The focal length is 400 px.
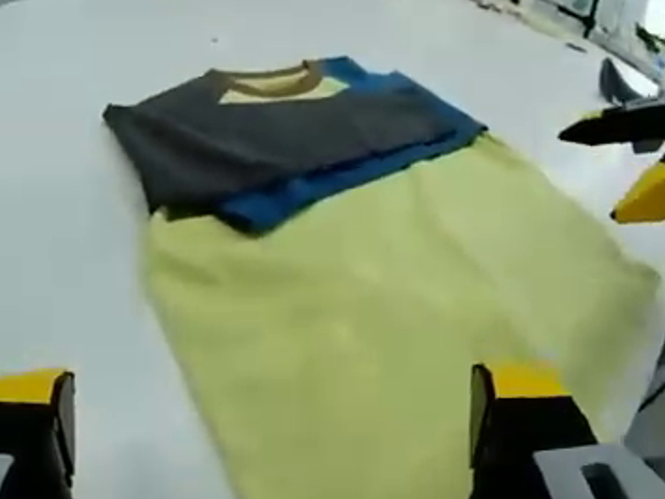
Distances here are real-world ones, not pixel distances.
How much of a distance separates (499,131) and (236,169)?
305 mm

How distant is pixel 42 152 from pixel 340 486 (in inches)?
12.17

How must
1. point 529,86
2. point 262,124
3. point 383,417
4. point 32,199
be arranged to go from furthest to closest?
point 529,86
point 262,124
point 32,199
point 383,417

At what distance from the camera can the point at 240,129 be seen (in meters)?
0.298

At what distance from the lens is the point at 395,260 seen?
244 millimetres

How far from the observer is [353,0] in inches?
29.80

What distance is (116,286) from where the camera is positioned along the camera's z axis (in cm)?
19.0

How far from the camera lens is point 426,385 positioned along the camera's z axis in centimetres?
19.1

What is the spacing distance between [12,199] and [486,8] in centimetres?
145.7

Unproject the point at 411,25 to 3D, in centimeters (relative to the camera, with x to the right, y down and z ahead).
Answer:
(17.1, -42.9, 68.0)

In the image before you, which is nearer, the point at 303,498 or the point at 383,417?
the point at 303,498

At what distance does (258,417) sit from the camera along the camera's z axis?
0.164m

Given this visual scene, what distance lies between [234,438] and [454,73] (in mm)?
536

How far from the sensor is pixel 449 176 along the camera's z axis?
32.0 cm

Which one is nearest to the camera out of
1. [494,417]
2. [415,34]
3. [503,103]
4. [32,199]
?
[494,417]

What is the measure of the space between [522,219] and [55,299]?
332 mm

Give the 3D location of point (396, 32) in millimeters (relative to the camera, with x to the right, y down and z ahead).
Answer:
(124, -370, 612)

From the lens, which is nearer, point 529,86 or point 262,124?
point 262,124

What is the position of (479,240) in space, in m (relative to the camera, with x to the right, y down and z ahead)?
(0.106, -0.004, 0.272)

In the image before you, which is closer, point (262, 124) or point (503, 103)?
point (262, 124)

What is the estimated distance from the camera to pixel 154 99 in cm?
31.7

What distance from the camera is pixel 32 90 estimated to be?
30.4 cm
